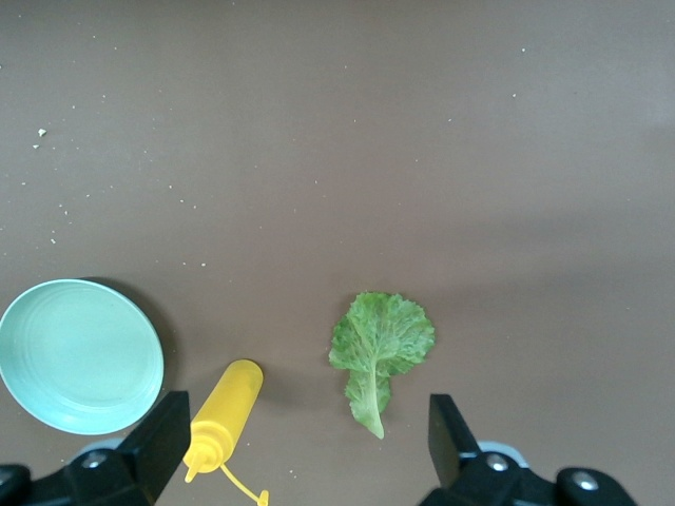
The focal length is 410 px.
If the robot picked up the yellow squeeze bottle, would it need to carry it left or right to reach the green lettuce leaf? right
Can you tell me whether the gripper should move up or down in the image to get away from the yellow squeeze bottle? up
